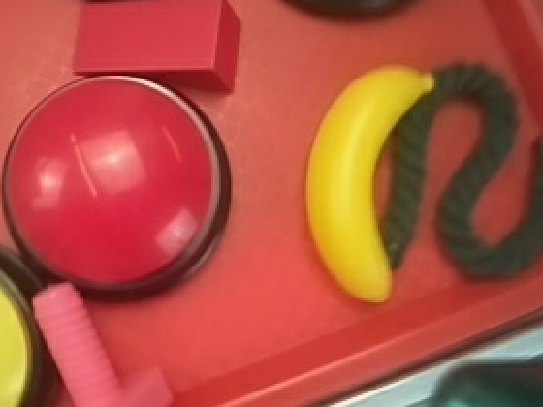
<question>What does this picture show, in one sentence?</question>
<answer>It shows a slightly blurry close view of a red tray with a toy banana, a dark green rope-like item, a round red button and a few other colorful objects.</answer>
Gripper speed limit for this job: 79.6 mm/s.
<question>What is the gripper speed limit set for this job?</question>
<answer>79.6 mm/s</answer>
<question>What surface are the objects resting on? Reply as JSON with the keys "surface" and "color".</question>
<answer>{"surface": "tray", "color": "red"}</answer>
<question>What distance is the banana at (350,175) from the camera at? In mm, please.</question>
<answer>Around 238 mm.</answer>
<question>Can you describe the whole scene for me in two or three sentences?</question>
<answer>A red tray holds a yellow toy banana, a dark green rope-like piece lying in a winding curve, and a red dome button with a black rim. A red block sits above the button, and a pink object with a ridged shaft lies below it. Part of a yellow round item with a dark rim shows at the left edge.</answer>
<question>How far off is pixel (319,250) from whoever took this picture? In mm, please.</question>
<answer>Roughly 243 mm.</answer>
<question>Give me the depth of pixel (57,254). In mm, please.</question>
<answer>215 mm from the camera.</answer>
